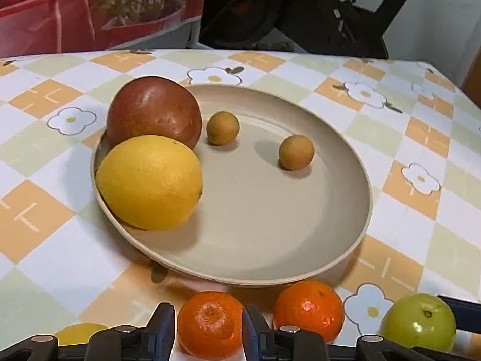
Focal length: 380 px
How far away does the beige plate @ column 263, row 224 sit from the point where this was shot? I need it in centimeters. Roughly 25.2 centimeters
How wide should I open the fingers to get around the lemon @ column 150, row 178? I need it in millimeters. Roughly 61 millimeters
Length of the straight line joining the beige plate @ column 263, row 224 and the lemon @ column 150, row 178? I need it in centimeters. Roughly 8.7 centimeters
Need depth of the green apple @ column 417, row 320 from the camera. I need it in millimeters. Roughly 173 millimeters
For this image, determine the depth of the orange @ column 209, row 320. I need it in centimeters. Roughly 17.9 centimeters
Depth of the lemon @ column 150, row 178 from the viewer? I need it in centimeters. Roughly 20.3 centimeters
